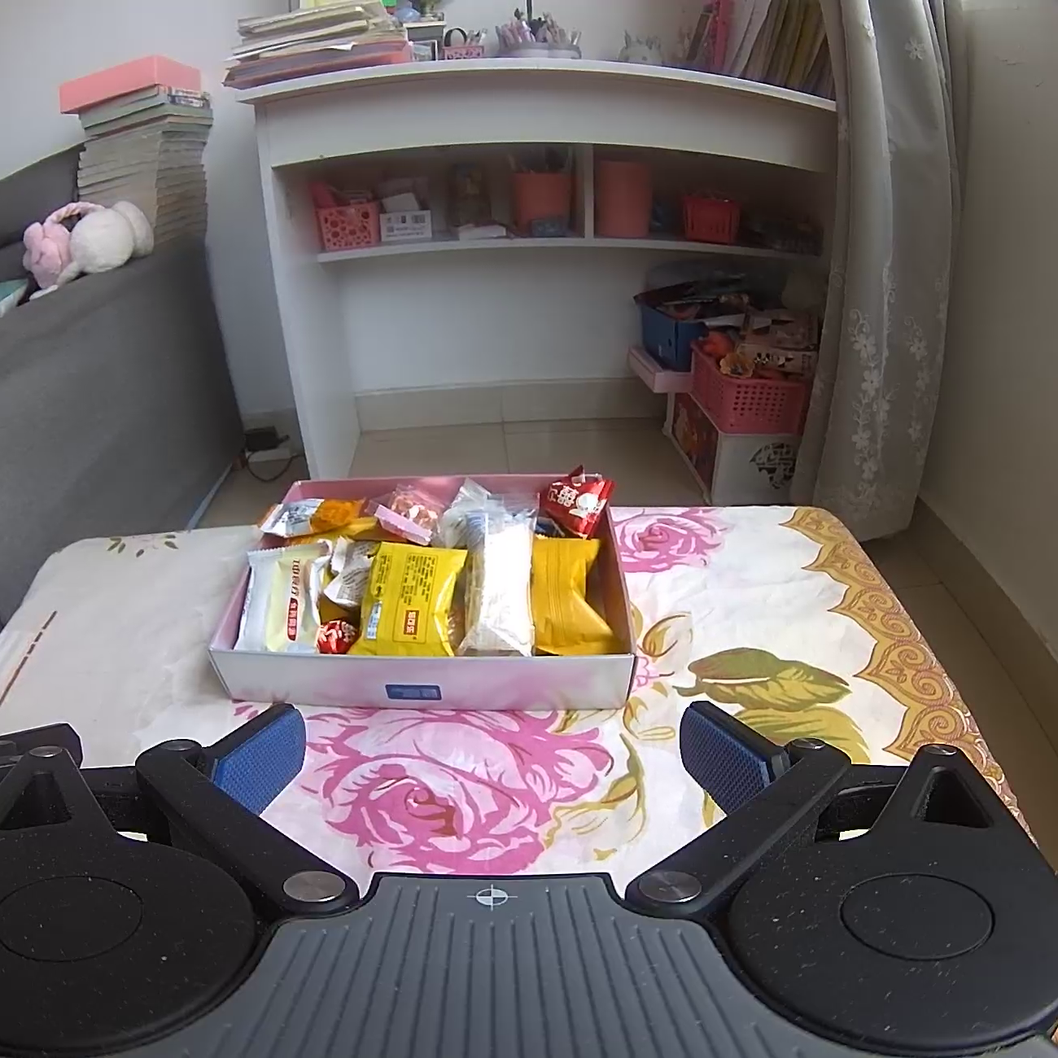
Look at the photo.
Q: Is the yellow packet at 409,592 too wide for gripper fingers that max out at 3cm? Reply YES or NO.
A: YES
Q: Against the pink-and-white matt cardboard box at 535,684, is the red candy packet at 572,501 down or up in the picture?
A: up
Q: I'm curious, is the red candy packet at 572,501 narrower than 3cm? Reply YES or NO.
A: NO
